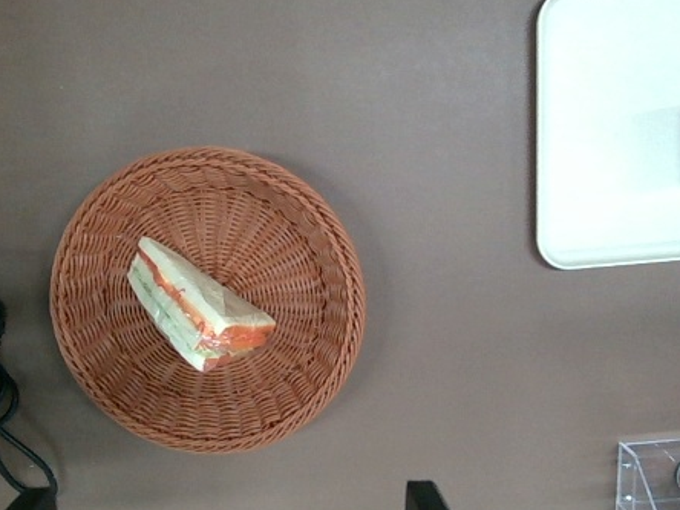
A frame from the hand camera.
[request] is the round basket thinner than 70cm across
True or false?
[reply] true
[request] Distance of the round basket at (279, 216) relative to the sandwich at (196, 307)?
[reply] 13.3cm
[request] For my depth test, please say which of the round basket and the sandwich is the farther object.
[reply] the round basket
